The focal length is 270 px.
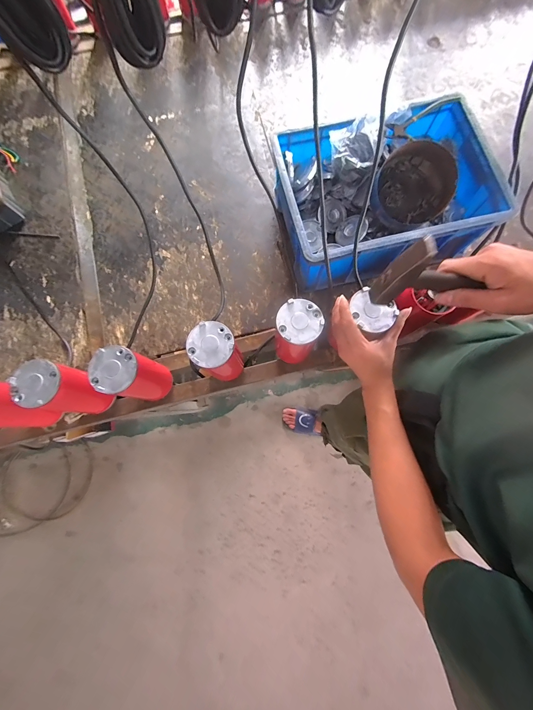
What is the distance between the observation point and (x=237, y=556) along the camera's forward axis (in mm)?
1224

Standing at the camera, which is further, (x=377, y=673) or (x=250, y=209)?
(x=377, y=673)

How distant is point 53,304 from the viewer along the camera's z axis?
63.9 centimetres

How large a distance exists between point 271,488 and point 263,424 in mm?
300

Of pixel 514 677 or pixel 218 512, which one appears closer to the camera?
pixel 514 677

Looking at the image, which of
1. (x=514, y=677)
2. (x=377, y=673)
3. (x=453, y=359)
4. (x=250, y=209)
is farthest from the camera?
(x=377, y=673)

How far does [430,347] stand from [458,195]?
37.1 cm

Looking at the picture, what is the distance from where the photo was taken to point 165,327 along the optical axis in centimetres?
62.2

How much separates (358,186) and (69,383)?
672mm

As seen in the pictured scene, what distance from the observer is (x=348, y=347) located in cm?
44.4

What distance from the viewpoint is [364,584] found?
1.20 metres

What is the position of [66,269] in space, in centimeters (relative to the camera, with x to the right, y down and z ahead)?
(-48.2, -20.6, 65.7)

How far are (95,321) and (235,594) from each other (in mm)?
1287

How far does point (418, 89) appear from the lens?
73.8 cm

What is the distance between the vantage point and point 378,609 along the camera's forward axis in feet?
3.84

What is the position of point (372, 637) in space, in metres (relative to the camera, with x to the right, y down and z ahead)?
(0.439, 1.167, 1.129)

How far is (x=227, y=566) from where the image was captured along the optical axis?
1.20 m

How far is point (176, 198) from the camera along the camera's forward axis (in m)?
0.69

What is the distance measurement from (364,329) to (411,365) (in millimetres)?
120

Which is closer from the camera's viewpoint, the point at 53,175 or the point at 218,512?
the point at 53,175

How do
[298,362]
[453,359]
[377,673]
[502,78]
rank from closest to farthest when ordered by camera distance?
[453,359] < [298,362] < [502,78] < [377,673]

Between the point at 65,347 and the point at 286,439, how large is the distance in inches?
39.11

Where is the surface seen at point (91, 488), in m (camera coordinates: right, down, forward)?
(-0.877, 0.670, 1.373)
